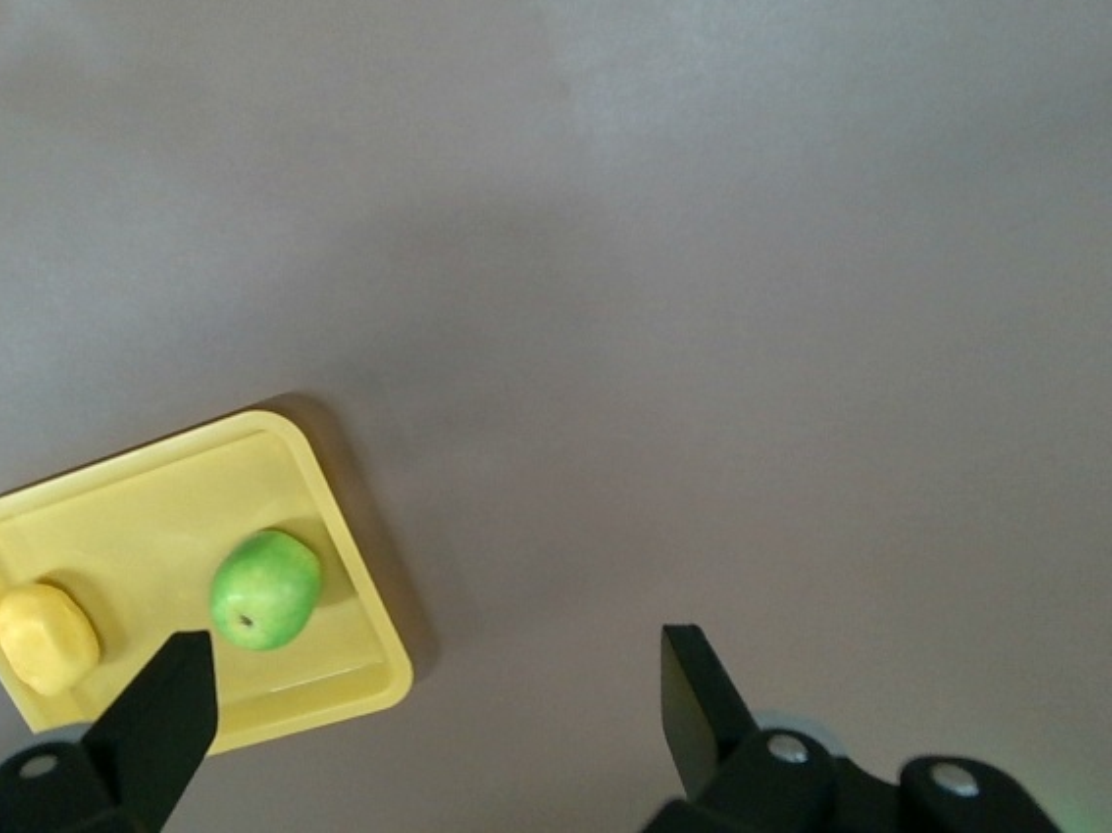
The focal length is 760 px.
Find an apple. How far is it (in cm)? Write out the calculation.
Location: (263, 588)
Edges: (237, 645), (291, 536)
Size in the image = √((291 - 237)² + (645 - 536)²) = 122 px
Real size ≈ 8.4 cm
Depth = focal length · real size / size in the image = 760 · 8.4 / 122 = 52.3 cm
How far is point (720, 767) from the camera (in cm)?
11.0
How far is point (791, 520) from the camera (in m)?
0.561
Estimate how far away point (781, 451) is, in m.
0.546
